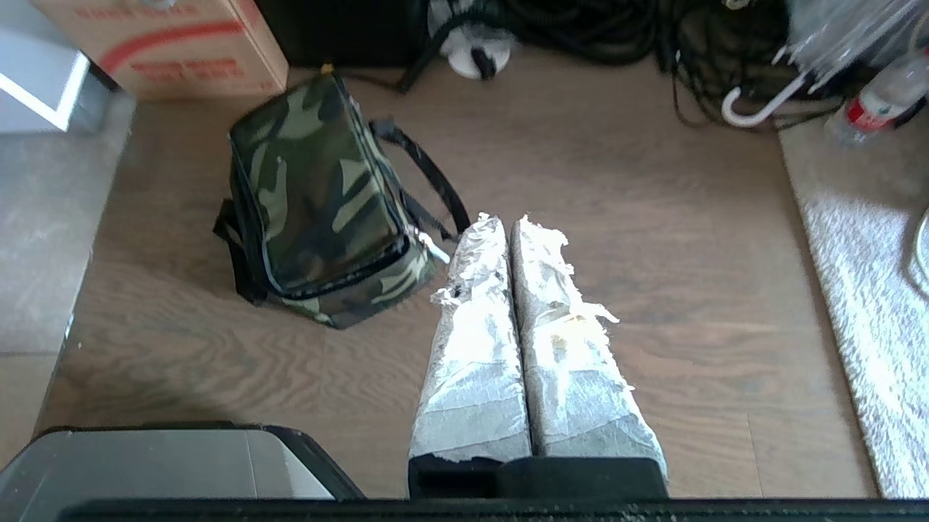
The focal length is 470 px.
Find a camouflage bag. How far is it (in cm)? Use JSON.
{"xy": [321, 222], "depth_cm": 60.9}
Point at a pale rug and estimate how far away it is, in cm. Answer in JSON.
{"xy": [859, 187], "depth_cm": 74.5}
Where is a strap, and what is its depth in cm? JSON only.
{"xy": [459, 212], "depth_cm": 77.8}
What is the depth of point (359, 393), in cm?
69.5
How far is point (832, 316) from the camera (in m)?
0.682
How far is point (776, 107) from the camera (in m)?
0.793
